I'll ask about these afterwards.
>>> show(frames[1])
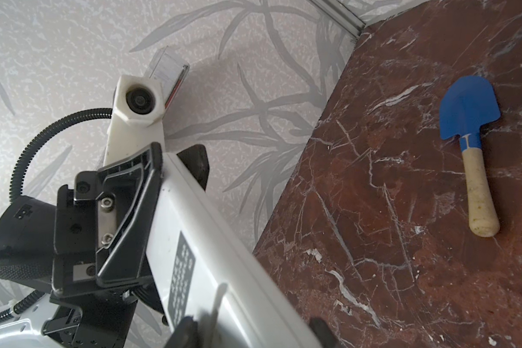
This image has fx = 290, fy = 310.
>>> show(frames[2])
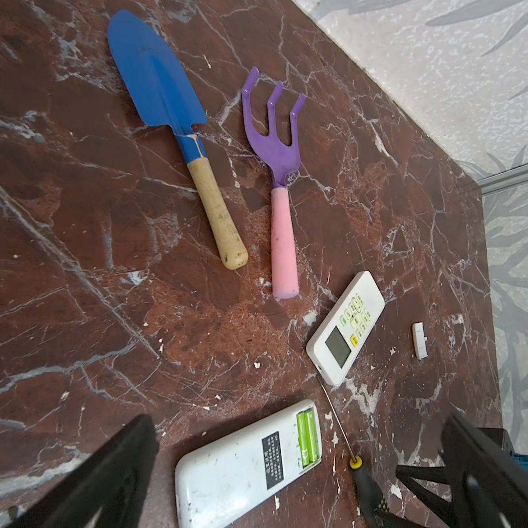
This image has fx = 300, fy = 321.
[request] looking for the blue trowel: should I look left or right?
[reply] left
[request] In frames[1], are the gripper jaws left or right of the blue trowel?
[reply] left
